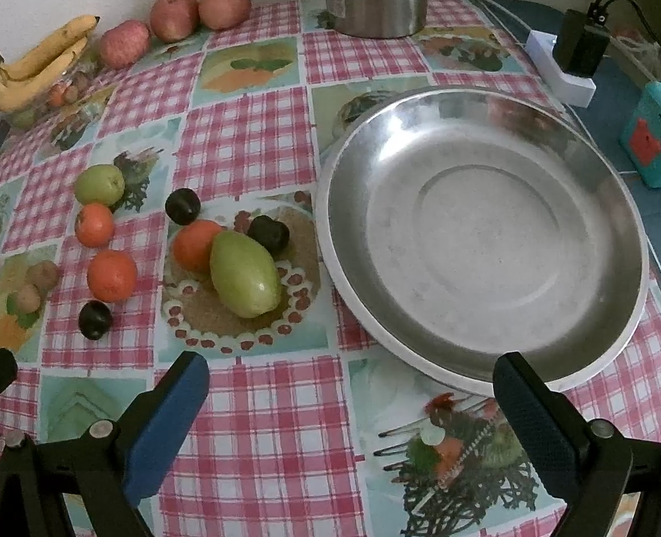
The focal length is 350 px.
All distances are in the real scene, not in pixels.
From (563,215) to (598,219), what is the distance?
0.030 m

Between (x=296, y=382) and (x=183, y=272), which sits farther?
(x=183, y=272)

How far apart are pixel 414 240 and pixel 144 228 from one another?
207 mm

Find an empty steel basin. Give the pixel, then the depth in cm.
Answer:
(484, 241), 22.1 cm

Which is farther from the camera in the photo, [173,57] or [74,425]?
[173,57]

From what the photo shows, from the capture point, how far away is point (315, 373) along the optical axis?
195 millimetres

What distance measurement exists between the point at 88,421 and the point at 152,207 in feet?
0.577

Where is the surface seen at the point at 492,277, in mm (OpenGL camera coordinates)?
(105, -6, -210)

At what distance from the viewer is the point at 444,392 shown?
18.2 cm

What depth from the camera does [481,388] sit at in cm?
15.1

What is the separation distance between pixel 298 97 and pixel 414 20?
18.2cm

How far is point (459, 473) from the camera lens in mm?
159

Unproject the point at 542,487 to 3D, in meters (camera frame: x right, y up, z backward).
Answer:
(0.119, -0.128, -0.145)

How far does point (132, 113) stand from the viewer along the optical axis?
1.051 ft

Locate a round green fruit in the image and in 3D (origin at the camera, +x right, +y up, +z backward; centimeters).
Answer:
(100, 184), at (-19.2, 6.7, -23.9)

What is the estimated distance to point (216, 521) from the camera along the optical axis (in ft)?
0.512

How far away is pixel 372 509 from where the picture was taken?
0.510 ft

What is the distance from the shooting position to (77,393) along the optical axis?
19.6 cm

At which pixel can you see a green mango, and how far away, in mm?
(243,275), 190 mm

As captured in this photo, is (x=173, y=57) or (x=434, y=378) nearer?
(x=434, y=378)
